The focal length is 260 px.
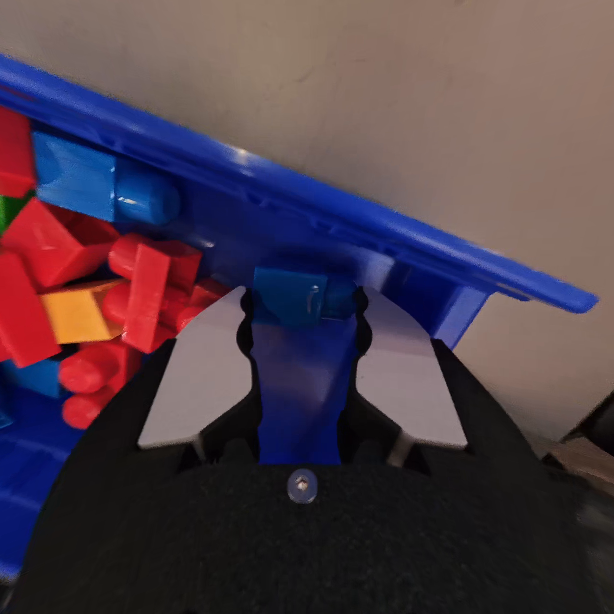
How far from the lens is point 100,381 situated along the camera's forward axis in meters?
0.16

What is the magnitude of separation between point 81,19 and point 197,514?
218 mm

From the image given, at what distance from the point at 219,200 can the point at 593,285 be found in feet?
0.76

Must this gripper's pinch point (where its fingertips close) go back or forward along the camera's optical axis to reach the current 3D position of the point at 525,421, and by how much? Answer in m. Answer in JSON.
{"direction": "forward", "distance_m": 0.050}

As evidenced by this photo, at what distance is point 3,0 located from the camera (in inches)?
5.01

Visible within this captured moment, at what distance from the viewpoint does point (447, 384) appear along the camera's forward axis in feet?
0.24

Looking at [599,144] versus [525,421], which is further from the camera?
[525,421]

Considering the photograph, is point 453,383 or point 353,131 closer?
point 453,383

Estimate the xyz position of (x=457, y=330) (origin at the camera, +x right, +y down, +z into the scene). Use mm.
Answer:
(70, 11, 120)

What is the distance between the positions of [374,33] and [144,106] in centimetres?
12.3

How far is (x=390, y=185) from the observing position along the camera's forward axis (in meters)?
0.14

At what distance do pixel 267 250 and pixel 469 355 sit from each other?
155mm

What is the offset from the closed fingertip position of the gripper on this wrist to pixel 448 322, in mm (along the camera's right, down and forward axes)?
(66, 17, -25)

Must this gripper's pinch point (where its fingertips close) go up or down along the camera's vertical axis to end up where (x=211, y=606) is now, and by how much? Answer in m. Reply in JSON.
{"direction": "down", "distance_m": 0.052}

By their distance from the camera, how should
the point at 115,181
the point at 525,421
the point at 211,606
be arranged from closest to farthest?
the point at 211,606
the point at 115,181
the point at 525,421

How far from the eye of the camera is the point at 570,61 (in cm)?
12.1

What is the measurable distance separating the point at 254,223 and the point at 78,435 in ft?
0.63

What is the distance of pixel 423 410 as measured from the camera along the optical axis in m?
0.07

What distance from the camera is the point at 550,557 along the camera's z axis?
1.72 inches

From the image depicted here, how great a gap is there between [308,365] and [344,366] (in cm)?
2.6

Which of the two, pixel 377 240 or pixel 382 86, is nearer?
pixel 377 240

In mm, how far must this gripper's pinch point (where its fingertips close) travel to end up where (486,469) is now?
106

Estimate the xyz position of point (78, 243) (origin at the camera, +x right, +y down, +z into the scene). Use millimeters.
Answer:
(-119, -33, 134)

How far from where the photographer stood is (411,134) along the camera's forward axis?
0.14 m

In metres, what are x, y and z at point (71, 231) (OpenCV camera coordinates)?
(-0.124, -0.040, 0.135)

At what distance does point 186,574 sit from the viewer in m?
0.04

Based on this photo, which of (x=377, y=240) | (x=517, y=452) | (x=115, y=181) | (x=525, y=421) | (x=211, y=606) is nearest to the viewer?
(x=211, y=606)
